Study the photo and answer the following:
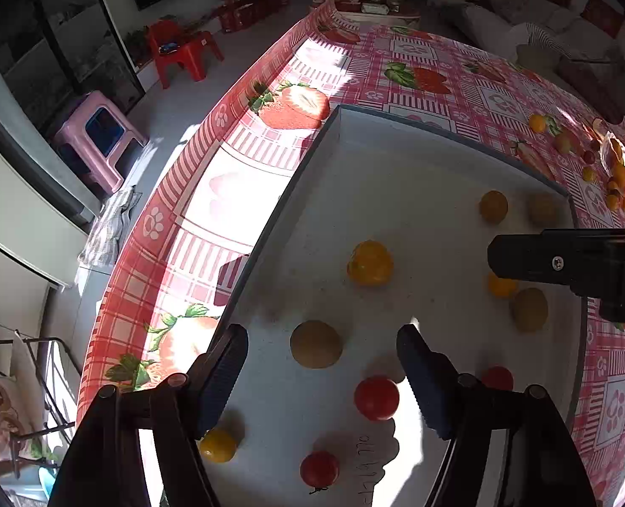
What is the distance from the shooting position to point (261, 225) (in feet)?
0.56

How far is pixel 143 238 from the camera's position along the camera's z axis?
0.396 feet

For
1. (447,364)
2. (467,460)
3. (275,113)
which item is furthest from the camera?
(275,113)

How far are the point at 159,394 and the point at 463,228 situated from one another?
0.622ft

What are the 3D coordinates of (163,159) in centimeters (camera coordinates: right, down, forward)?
(-70.0, -44.1, 102.4)

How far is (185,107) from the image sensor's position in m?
1.22

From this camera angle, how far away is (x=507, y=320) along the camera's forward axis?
12.8 cm

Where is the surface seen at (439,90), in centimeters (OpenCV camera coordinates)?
(15.0, -19.7, 24.1)

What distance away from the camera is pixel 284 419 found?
0.12 meters

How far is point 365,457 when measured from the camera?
0.343 feet

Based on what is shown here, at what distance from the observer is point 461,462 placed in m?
0.04

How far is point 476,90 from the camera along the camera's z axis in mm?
247

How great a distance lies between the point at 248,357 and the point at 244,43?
8.063 feet

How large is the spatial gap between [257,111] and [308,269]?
147mm

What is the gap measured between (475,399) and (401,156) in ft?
0.59

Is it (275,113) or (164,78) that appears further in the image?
(164,78)

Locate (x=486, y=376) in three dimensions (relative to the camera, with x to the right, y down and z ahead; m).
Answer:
(0.094, 0.066, 0.107)

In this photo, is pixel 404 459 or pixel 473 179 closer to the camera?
pixel 404 459

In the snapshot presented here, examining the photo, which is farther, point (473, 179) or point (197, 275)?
point (473, 179)

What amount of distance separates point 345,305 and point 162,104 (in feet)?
5.94

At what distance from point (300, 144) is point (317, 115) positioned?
4.6 cm

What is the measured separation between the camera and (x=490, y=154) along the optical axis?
0.496 ft

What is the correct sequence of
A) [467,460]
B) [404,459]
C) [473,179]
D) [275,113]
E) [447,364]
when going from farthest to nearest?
[275,113]
[473,179]
[404,459]
[447,364]
[467,460]
